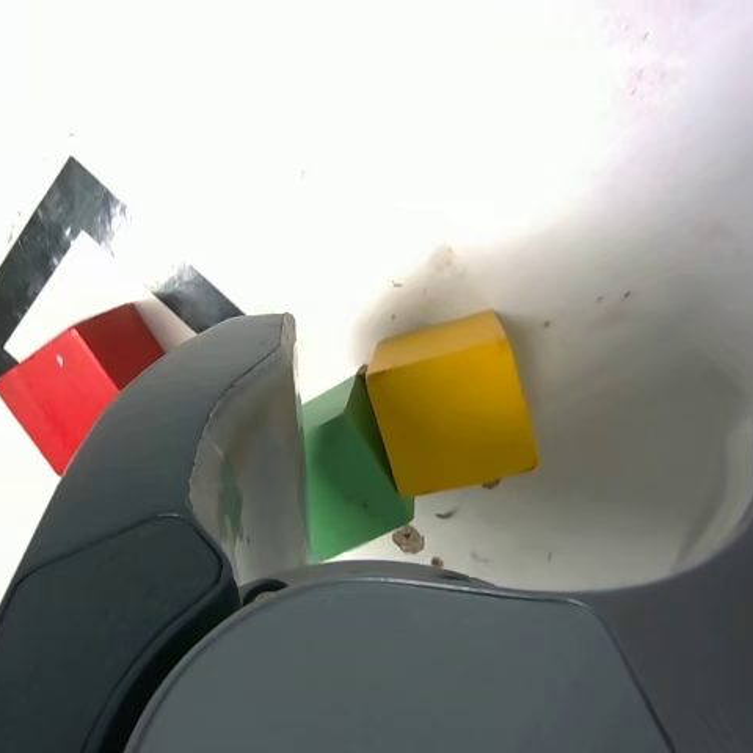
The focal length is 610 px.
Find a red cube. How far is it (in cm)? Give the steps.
Pixel: (61, 388)
Edge pixels: (25, 428), (153, 337)
Span in pixels = √((153 − 25)² + (428 − 337)²) = 157 px
Actual span ≈ 5.3 cm
Depth = focal length × actual span ÷ span in pixels = 610 × 5.3 ÷ 157 = 20.6 cm
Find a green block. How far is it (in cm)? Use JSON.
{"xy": [353, 501], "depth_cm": 18.5}
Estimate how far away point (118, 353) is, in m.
0.20
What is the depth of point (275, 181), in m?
0.20
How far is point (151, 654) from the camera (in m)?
0.06
